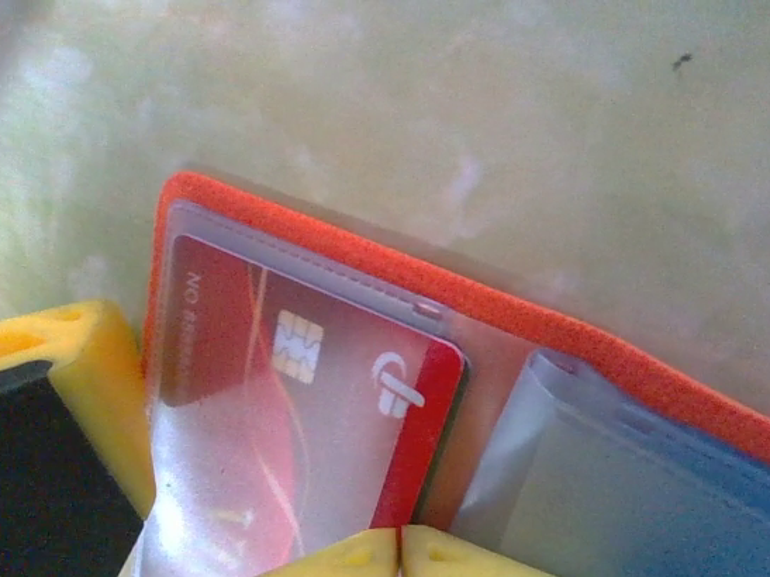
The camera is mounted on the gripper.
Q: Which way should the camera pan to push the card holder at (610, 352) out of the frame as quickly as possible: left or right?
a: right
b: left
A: b
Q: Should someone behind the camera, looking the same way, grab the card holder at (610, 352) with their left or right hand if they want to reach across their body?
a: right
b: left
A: b
